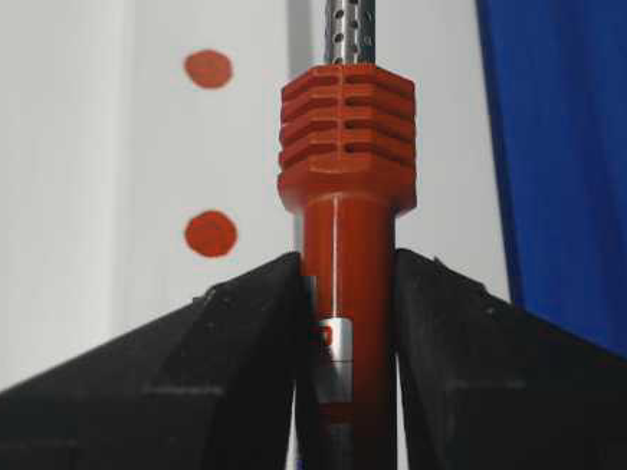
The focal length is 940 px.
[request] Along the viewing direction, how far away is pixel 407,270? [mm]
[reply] Roughly 140 mm from the viewpoint.
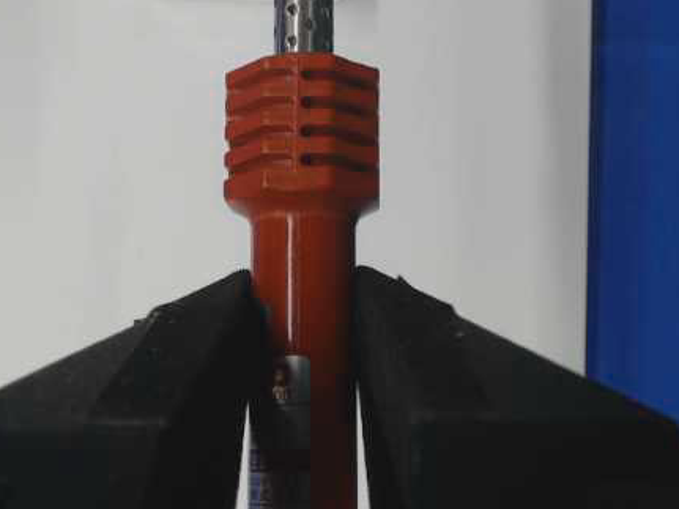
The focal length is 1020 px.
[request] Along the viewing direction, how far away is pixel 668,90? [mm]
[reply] Roughly 342 mm from the viewpoint.
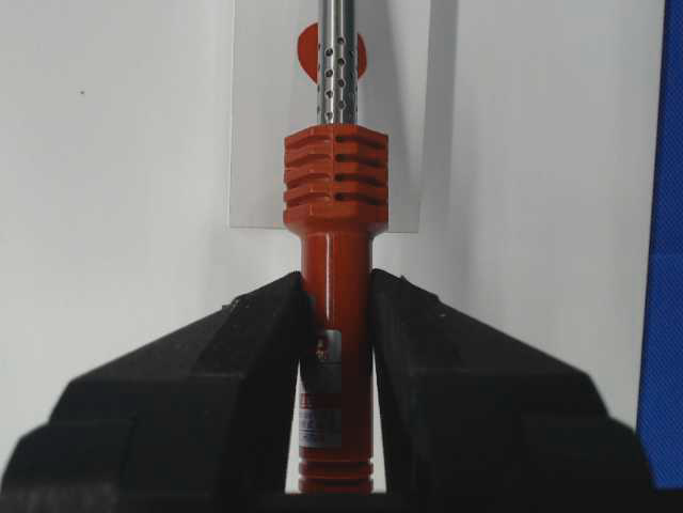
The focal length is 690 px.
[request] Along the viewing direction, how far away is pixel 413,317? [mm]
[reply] Roughly 112 mm from the viewpoint.
